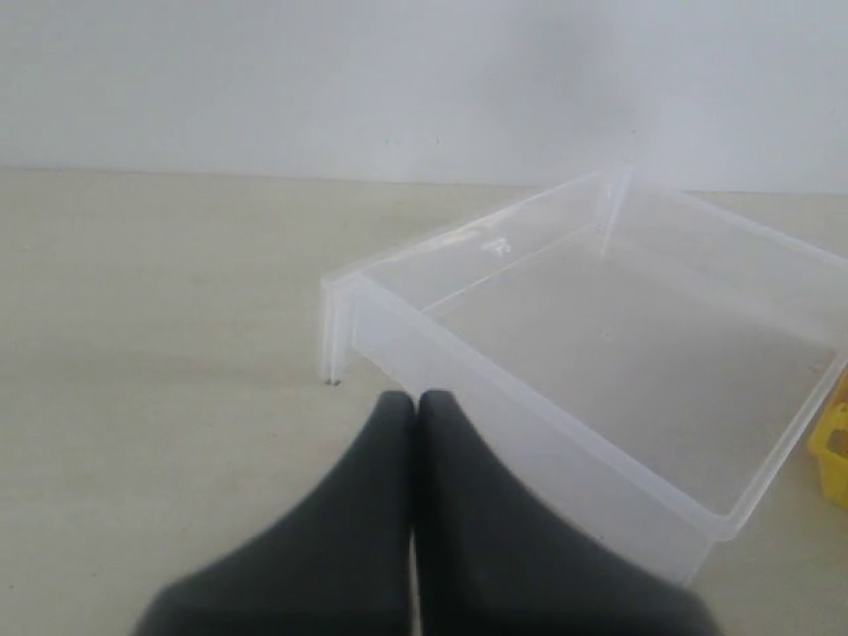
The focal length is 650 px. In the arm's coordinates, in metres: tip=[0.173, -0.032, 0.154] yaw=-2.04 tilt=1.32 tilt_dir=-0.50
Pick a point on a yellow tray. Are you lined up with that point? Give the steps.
Yellow tray: at (828, 440)
Going straight down, the gripper lands: below the image
Offset right in the image ≈ 0.230 m
Offset up in the image ≈ 0.161 m
Image right, in the arm's axes = (cos(yaw), sin(yaw)) = (cos(-2.04), sin(-2.04)) = (-0.452, -0.892)
Image up, in the arm's axes = (-sin(yaw), cos(yaw)) = (0.892, -0.452)
Move = offset right × image right + offset up × image up = 0.230 × (-0.452, -0.892) + 0.161 × (0.892, -0.452) = (0.040, -0.278) m
Goal = tip + move = (0.173, -0.032) + (0.040, -0.278) = (0.213, -0.310) m
Length of the move = √(0.040² + (-0.278)²) = 0.281 m
Lined up (within 0.02 m)? 0.281 ≥ 0.02, so no
